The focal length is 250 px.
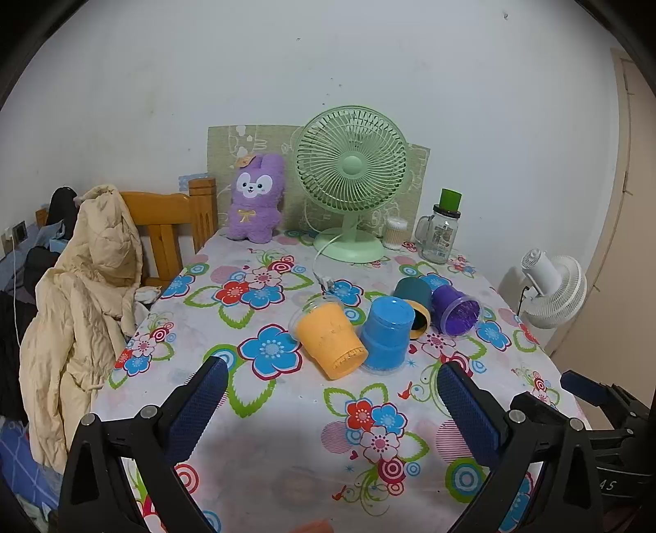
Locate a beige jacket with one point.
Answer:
[82, 307]

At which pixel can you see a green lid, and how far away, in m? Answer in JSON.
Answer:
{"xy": [449, 200], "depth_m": 0.537}

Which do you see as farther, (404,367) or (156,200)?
(156,200)

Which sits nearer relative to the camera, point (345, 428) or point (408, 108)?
point (345, 428)

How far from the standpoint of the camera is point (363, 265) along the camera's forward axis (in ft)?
1.806

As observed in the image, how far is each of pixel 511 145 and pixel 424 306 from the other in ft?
2.244

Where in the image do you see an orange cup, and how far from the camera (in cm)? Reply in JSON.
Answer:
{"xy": [329, 341], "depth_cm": 27.3}

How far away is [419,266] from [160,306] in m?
0.555

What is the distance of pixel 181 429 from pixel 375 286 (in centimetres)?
44.2

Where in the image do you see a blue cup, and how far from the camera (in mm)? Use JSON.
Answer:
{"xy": [388, 333], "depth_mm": 275}

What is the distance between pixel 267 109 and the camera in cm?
51.1

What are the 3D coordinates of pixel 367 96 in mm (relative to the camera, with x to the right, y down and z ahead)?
(94, -484, 503)

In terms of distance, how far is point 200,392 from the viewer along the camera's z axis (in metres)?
0.081

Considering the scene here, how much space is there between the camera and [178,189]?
0.596 meters

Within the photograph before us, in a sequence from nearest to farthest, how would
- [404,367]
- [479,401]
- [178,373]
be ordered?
1. [479,401]
2. [178,373]
3. [404,367]

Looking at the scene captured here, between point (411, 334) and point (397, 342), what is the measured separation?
0.092 meters

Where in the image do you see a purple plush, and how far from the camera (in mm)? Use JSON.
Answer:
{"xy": [254, 201], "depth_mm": 546}

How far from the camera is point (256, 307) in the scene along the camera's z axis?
0.388 metres

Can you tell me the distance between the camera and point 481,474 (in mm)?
176

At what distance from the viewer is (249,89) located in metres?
0.474

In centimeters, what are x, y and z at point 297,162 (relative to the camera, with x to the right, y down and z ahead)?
(-6.3, -23.4, 43.5)

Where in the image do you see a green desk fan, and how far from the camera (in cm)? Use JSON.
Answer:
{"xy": [350, 180], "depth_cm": 42.6}

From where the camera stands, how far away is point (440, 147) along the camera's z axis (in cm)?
57.7
